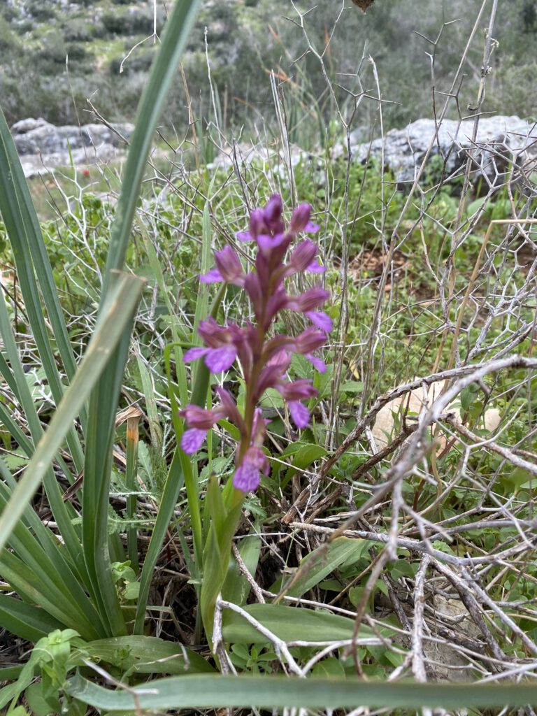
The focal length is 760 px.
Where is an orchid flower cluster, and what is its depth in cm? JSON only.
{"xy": [259, 338], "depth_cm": 25.1}
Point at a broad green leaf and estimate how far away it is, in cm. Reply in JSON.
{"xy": [287, 624], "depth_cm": 28.7}
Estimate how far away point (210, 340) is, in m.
0.250
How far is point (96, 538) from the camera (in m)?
0.290
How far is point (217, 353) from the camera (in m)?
0.247
